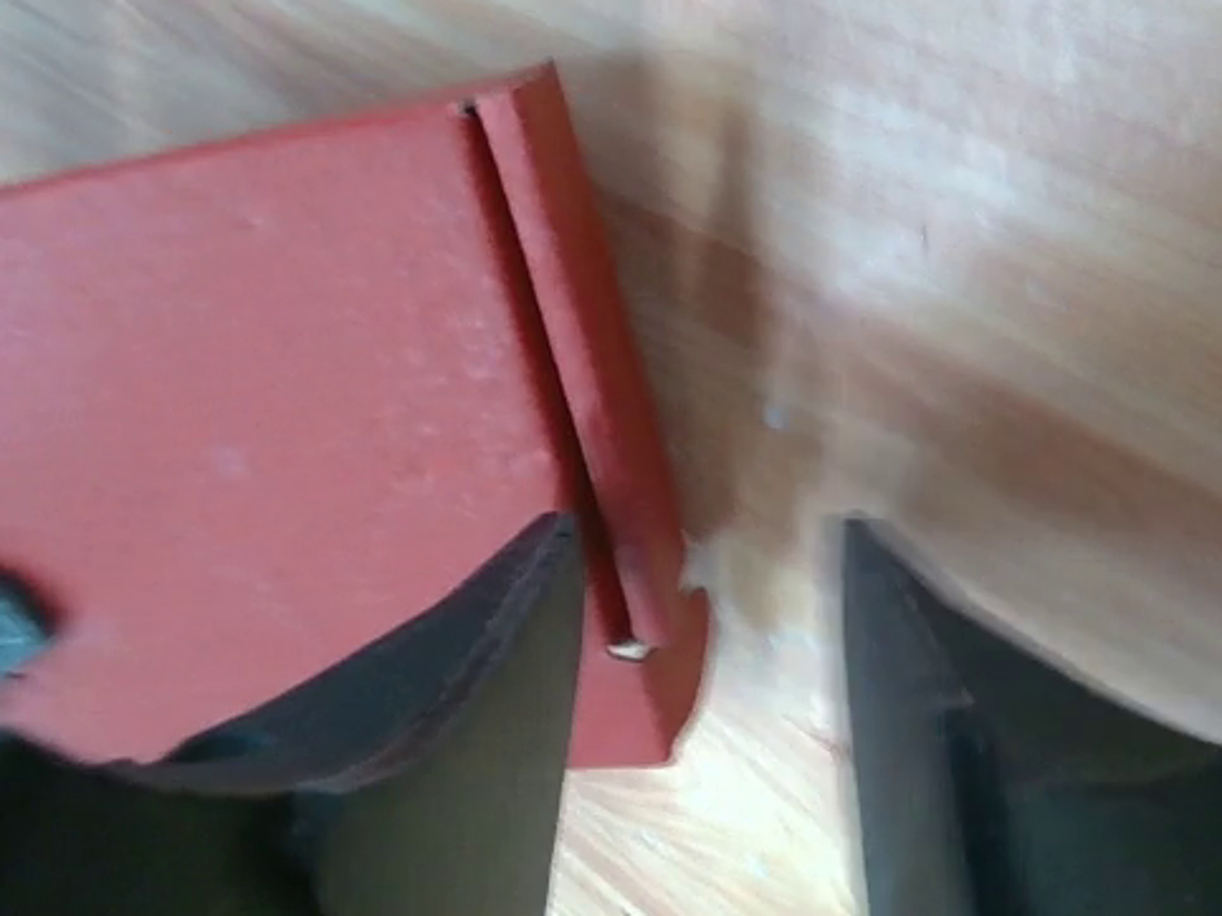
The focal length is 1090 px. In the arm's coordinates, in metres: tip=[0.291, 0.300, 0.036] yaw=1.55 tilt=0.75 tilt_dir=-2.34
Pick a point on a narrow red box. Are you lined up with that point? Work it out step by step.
Narrow red box: at (208, 380)
Going straight down, the gripper lands at: (678, 532)
Gap right in the image ≈ -0.053 m
Gap up in the image ≈ 0.022 m
Image right, in the arm's axes = (cos(yaw), sin(yaw)) = (cos(1.55), sin(1.55)) = (0.021, 1.000)
Image up, in the arm's axes = (-sin(yaw), cos(yaw)) = (-1.000, 0.021)
Move = gap right * image right + gap up * image up = -0.053 * (0.021, 1.000) + 0.022 * (-1.000, 0.021) = (-0.023, -0.053) m
Target = tip + move = (0.291, 0.300) + (-0.023, -0.053) = (0.268, 0.247) m
Distance to move = sqrt((-0.023)^2 + (-0.053)^2) = 0.058 m
Lined up (within 0.02 m)? 0.058 >= 0.02, so no
